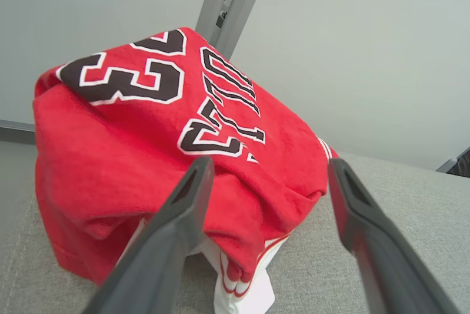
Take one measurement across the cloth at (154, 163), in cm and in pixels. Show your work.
Actual span ≈ 17.5 cm
Edges: (35, 98), (287, 236)
Span in pixels = √((287 − 35)² + (236 − 98)²) = 287 px
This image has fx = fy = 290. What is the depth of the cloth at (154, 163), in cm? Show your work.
Distance = focal length × actual span / span in pixels = 290 × 17.5 / 287 = 17.7 cm
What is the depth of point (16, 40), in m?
0.467
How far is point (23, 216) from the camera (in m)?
0.230
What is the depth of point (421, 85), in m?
0.761
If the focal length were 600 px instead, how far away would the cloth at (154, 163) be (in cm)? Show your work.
Distance = focal length × actual span / span in pixels = 600 × 17.5 / 287 = 36.6 cm
